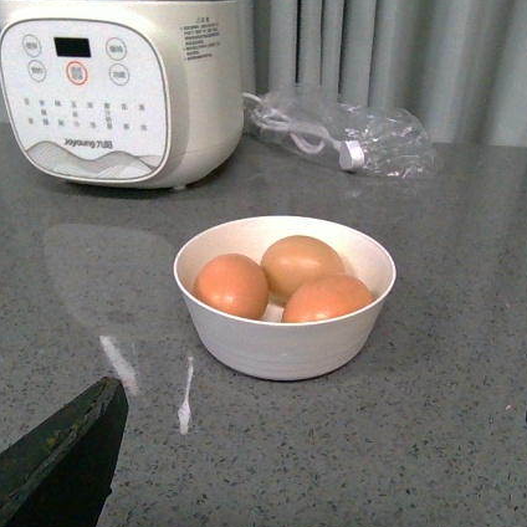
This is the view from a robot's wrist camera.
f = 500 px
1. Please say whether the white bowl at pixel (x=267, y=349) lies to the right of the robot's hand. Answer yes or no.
No.
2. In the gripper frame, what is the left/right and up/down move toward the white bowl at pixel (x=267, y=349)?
Left by 1.3 cm and down by 7.4 cm.
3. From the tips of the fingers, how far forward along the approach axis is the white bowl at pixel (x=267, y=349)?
10.9 cm.
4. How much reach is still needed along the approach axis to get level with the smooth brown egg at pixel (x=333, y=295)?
13.6 cm.
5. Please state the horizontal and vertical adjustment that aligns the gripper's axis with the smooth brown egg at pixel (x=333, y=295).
Right by 1.9 cm and down by 6.0 cm.
